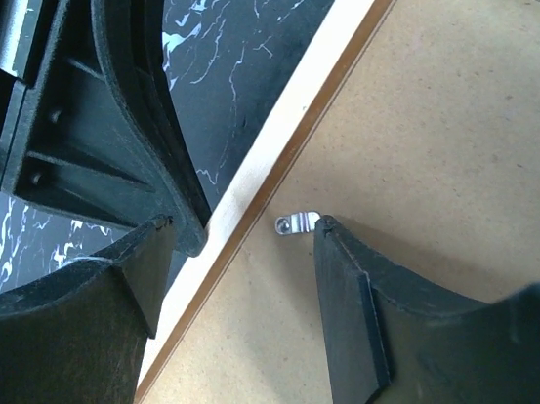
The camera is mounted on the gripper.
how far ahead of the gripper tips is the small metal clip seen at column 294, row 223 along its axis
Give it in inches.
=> roughly 0.3 in
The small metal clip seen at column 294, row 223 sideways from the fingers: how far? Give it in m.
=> 0.020 m to the right
